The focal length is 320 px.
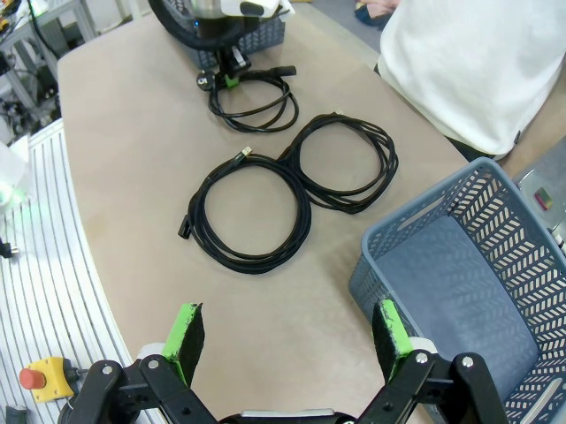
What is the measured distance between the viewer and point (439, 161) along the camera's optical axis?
48.6cm

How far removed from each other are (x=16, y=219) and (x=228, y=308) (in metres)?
0.620

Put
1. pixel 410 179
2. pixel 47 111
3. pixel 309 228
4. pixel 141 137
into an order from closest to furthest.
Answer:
pixel 309 228, pixel 410 179, pixel 141 137, pixel 47 111

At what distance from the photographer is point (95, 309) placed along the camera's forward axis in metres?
0.495

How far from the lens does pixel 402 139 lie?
0.504 m

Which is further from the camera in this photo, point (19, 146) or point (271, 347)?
point (19, 146)

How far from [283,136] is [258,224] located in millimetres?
160

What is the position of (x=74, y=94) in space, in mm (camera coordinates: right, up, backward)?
(-460, 277, -562)

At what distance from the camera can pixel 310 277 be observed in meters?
0.399

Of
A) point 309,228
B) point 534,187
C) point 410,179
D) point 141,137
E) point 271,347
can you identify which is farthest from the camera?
point 534,187

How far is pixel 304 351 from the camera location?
359 mm

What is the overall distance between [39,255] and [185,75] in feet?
1.620

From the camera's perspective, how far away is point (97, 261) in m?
0.402

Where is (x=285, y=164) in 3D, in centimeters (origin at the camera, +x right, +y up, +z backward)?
(0.3, 8.0, -46.2)

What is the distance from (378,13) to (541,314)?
2500 mm

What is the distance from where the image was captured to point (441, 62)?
0.442 meters

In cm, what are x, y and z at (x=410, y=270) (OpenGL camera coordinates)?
(17.0, -6.9, -39.9)

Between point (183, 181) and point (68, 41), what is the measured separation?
1917 mm

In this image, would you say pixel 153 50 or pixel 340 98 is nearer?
pixel 340 98

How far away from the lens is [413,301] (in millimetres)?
381

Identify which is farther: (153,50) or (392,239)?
(153,50)

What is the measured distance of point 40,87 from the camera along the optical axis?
1.485m

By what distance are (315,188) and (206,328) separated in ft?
0.776
